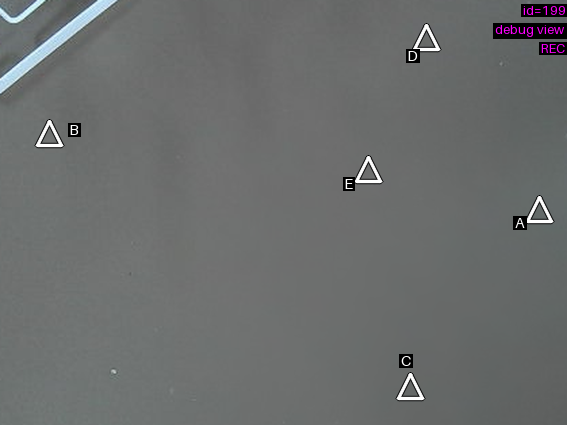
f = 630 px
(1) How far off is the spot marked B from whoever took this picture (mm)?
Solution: 394 mm.
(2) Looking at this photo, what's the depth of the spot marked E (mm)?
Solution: 393 mm.
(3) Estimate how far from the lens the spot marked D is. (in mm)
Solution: 397 mm.
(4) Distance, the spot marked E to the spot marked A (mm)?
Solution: 105 mm.
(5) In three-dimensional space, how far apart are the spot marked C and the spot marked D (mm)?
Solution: 215 mm.
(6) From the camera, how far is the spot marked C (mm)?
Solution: 388 mm.
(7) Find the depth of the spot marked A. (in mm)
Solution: 393 mm.
